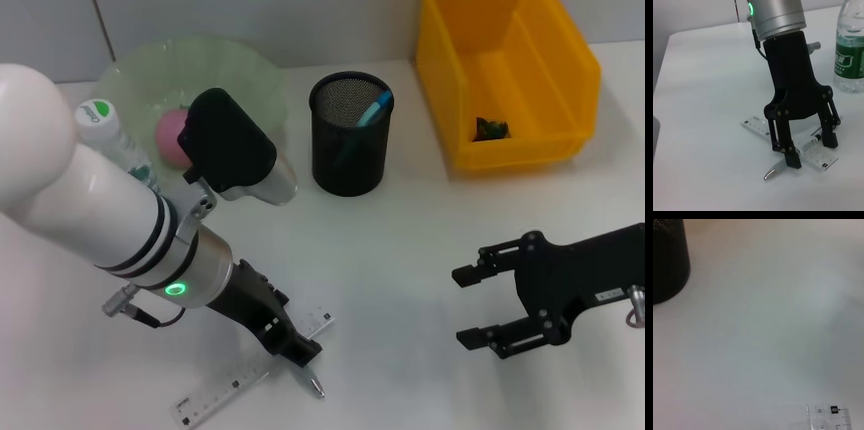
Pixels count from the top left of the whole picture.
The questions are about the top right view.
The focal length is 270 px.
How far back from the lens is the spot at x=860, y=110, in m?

0.402 m or so.

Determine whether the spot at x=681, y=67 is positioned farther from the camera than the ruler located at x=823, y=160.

Yep.

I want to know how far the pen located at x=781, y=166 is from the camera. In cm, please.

About 31.9 cm from the camera.

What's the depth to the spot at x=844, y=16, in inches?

I'd estimate 15.0 in.

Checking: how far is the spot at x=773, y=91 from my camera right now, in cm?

Estimated at 47.5 cm.

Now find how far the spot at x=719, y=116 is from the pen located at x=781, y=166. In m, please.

Somewhere around 0.154 m.

